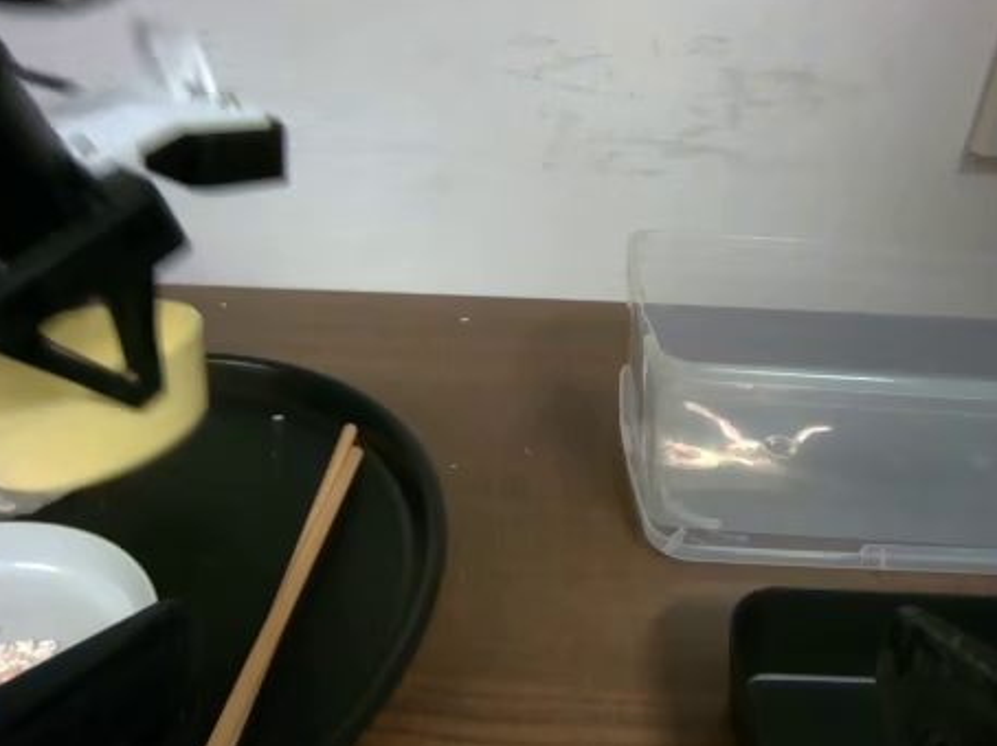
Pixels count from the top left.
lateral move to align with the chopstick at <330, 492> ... left by 4.2 in
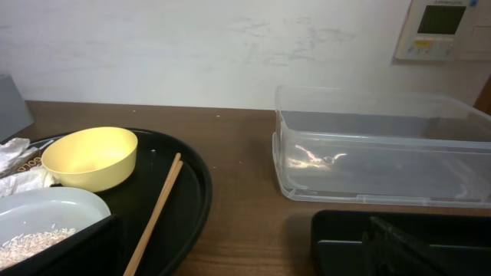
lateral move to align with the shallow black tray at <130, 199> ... left by 6.0 in
